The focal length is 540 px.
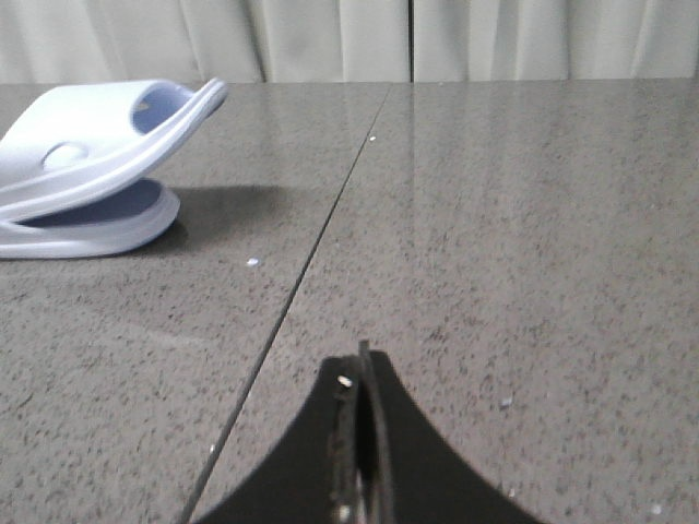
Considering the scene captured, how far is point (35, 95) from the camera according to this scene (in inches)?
29.76

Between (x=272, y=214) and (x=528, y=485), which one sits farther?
(x=272, y=214)

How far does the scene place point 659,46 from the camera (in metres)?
0.62

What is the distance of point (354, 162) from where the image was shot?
48.0cm

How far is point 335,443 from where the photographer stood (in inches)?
3.11

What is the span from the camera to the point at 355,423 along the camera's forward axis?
0.09 meters

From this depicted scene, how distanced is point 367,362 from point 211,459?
0.469ft

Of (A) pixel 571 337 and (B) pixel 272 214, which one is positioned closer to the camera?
(A) pixel 571 337

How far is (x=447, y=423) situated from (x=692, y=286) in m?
0.17

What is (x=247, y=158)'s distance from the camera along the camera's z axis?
50.2cm

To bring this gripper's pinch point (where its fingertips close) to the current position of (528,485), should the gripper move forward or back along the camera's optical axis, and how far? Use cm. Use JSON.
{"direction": "forward", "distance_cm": 8.5}

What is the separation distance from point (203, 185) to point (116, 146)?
136 mm

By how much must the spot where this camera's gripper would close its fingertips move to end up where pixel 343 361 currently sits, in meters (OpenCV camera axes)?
(-0.004, -0.009, -0.008)

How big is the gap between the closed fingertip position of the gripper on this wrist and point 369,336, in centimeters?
16.3

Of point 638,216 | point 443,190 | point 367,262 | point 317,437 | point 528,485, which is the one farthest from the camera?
point 443,190

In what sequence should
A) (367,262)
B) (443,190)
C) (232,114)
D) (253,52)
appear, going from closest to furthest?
(367,262), (443,190), (232,114), (253,52)

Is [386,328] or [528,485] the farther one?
[386,328]

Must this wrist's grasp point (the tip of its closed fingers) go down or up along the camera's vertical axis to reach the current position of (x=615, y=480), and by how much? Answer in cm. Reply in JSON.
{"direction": "down", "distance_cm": 5.4}

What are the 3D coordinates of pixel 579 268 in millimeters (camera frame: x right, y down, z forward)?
(137, 11, 318)

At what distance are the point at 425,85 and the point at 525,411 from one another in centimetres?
52.7

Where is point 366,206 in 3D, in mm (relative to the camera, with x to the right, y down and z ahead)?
(15, -32, 403)

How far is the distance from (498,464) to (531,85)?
0.54 meters

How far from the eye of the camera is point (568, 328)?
0.899 ft

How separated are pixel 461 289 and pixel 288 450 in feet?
0.79

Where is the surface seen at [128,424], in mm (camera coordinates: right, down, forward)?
(-96, 77, 240)

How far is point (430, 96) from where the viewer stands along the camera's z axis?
63.6 cm

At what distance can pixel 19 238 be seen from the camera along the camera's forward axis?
36.2cm
